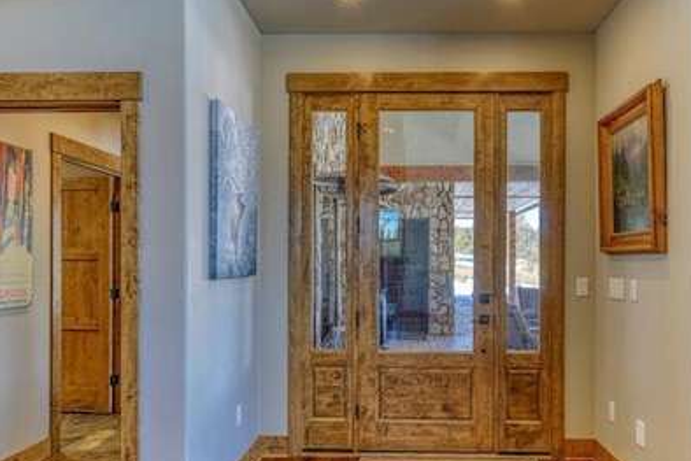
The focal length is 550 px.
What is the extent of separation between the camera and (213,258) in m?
2.85

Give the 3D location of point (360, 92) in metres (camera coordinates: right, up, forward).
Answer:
(0.11, 0.93, 3.80)

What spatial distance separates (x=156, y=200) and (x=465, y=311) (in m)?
2.11

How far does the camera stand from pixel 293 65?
153 inches

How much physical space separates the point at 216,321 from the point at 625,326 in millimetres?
2288

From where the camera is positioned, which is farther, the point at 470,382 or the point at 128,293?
the point at 470,382

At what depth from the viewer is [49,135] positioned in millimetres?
3923

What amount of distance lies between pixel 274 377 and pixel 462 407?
1292mm

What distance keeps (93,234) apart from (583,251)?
4002mm

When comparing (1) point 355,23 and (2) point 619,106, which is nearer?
(2) point 619,106

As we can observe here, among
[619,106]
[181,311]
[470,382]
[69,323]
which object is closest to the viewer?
[181,311]

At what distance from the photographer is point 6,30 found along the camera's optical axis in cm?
273

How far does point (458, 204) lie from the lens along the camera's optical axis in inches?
146

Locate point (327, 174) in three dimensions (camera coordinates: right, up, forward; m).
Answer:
(-0.12, 0.38, 3.85)

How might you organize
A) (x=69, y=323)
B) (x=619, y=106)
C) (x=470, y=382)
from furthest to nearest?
(x=69, y=323)
(x=470, y=382)
(x=619, y=106)

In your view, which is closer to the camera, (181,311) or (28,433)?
(181,311)

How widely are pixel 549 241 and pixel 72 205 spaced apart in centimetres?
400

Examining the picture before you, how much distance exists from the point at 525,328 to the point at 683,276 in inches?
53.8

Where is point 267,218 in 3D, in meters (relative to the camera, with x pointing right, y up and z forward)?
(-0.52, 0.08, 3.84)

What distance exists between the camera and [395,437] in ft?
12.1

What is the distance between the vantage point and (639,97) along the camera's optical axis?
9.16ft

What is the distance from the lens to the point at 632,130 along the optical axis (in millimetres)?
2927

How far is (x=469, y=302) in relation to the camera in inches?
145
